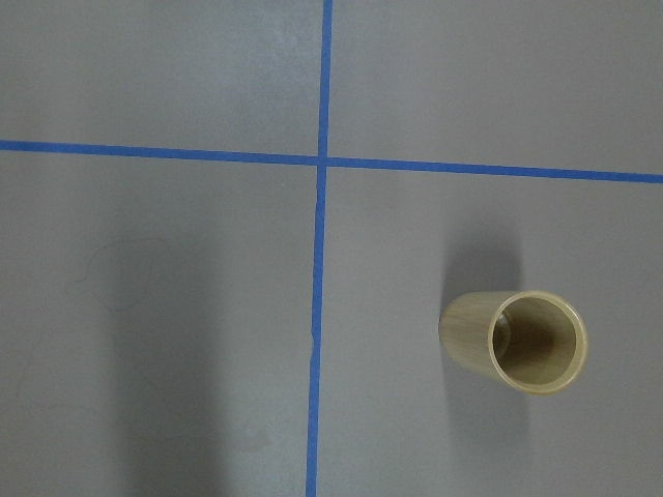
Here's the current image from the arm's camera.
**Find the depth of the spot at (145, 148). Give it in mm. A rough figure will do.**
Around 488 millimetres.

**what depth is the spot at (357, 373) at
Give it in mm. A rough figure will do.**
Around 482 millimetres.

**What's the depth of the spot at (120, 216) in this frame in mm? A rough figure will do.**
Around 479 millimetres.

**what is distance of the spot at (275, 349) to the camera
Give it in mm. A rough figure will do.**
Around 478 millimetres.

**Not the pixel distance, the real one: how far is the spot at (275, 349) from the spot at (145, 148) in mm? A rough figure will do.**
Around 242 millimetres.

